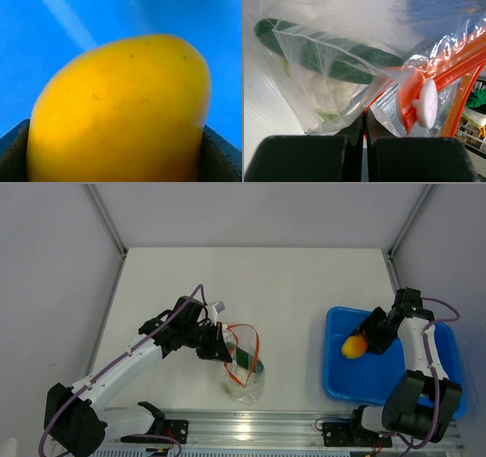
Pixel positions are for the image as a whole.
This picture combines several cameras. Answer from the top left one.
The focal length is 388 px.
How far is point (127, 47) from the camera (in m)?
0.12
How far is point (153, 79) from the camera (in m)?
0.11
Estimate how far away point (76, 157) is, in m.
0.11
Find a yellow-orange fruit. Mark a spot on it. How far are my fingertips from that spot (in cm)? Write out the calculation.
Where the fingertips would meet: pixel (113, 124), depth ~ 14.9 cm
Yellow-orange fruit: pixel (118, 89), depth ~ 11.0 cm
Forward = object depth - fingertip depth = 11.0 - 14.9 = -3.9 cm
Right of the fingertips ~ 0.2 cm
Down from the fingertips ~ -1.4 cm
Distance = sqrt(forward**2 + right**2 + down**2) = sqrt((-3.9)**2 + 0.2**2 + (-1.4)**2) = 4.1 cm
